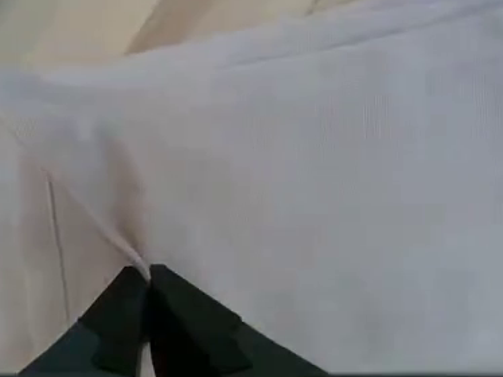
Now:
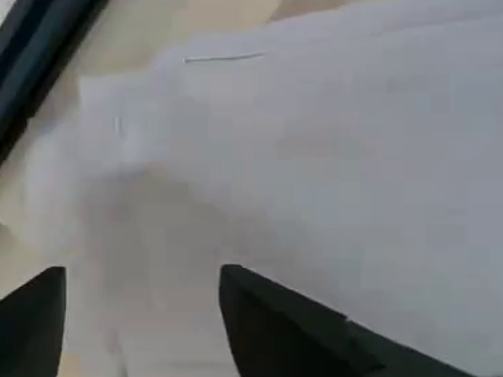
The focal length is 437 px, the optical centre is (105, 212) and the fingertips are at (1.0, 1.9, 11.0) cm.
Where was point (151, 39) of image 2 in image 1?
[22, 57]
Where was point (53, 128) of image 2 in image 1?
out of view
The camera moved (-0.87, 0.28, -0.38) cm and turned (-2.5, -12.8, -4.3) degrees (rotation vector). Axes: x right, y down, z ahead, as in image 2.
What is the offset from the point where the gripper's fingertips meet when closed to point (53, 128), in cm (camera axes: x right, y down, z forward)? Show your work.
Same point in image 1: out of view, so can't triangulate
Depth ≈ 17.0 cm
Right of the camera = (x - centre x) × depth / focal length = (53 - 105) × 17.0 / 437 = -2.0 cm
Down from the camera = (y - centre y) × depth / focal length = (128 - 212) × 17.0 / 437 = -3.3 cm
Offset = (right, down, depth) - fingertips = (-2.0, -3.3, 17.0) - (1.0, 1.9, 11.0) = (-3.0, -5.2, 6.0) cm
Between the fingers? no
